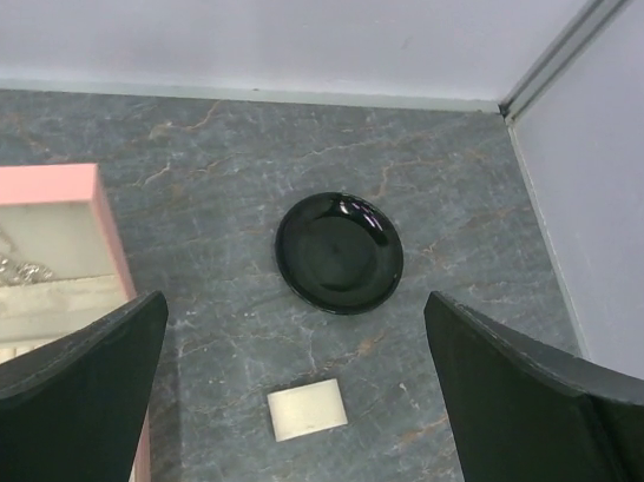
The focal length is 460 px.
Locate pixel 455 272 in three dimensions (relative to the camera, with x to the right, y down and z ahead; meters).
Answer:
(0.164, 0.039, 0.575)

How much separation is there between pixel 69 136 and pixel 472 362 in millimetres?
561

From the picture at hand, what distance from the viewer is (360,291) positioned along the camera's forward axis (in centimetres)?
52.1

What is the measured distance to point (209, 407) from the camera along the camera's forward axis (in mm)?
451

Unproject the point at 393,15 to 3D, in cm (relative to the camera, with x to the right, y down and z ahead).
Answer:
(8.7, -27.4, 56.0)

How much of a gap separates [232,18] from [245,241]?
26.1 cm

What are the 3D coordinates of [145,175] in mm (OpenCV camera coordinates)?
(-209, -78, 535)

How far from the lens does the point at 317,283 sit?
52.1cm

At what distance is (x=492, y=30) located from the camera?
601mm

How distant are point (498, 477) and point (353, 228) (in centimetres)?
46.4

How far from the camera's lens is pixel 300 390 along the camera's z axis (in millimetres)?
443

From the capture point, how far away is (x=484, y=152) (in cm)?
66.6

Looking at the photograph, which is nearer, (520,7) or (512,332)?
(512,332)

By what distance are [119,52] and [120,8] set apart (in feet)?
0.20

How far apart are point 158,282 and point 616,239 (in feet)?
1.76

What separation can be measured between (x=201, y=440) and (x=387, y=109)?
0.49 metres

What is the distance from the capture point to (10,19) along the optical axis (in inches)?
19.28

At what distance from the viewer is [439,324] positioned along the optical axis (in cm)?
13.9

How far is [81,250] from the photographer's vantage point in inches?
12.60

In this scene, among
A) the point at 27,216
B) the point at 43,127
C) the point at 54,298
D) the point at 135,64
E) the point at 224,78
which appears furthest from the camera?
the point at 224,78

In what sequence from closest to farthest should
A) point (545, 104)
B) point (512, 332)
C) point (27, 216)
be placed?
point (512, 332) < point (27, 216) < point (545, 104)

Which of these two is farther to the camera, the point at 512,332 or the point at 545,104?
the point at 545,104

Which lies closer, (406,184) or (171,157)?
(171,157)
